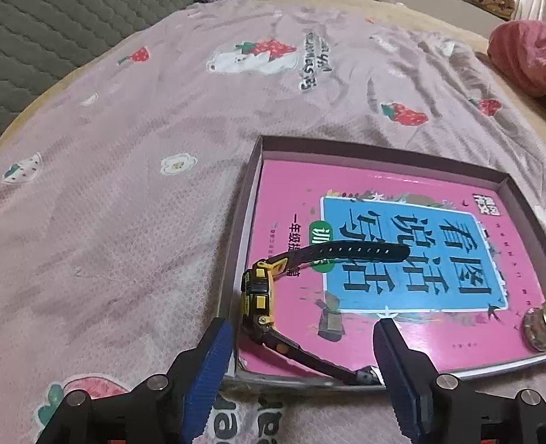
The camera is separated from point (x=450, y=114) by 39.0 centimetres.
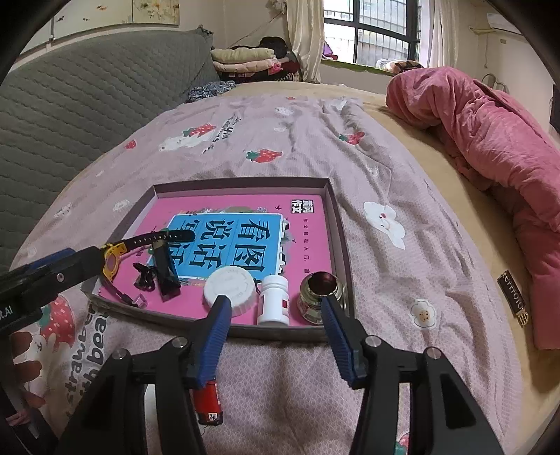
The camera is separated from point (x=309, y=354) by 16.5 centimetres.
